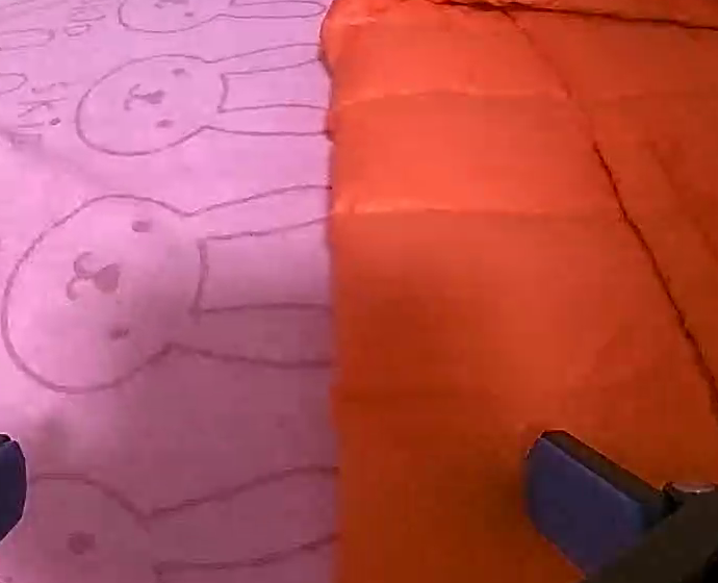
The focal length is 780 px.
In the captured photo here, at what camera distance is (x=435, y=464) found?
0.16m

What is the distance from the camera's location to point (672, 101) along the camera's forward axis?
0.809 ft

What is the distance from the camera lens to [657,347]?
172 millimetres

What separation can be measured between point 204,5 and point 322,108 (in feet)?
0.39

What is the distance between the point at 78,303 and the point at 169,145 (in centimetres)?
7.7

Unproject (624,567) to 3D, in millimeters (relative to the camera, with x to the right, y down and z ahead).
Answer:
(29, 30, 77)

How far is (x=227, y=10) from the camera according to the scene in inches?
13.77

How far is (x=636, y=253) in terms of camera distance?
0.20 meters

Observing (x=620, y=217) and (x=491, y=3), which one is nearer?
(x=620, y=217)

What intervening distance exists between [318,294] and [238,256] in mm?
28

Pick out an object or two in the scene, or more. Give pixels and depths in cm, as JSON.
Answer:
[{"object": "orange puffer jacket", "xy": [699, 229], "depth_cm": 20.1}]

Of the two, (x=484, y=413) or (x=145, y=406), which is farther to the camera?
(x=145, y=406)

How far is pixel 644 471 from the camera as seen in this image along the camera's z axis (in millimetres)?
149

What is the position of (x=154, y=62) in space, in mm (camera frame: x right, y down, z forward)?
(-85, -96, 310)

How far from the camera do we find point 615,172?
8.56 inches

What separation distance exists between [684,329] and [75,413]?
15.1 cm

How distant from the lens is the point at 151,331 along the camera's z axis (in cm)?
20.5

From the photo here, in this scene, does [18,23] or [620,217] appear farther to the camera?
[18,23]
